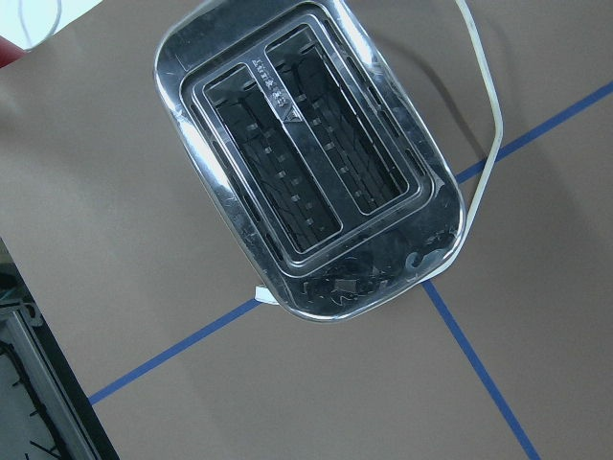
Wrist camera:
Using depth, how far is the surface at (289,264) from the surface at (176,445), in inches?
12.4 in

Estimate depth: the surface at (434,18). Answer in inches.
19.0 in

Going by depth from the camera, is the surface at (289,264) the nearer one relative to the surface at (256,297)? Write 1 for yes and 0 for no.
1

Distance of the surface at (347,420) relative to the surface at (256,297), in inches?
6.5 in

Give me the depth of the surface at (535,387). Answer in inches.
18.0 in

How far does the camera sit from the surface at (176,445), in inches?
19.5 in

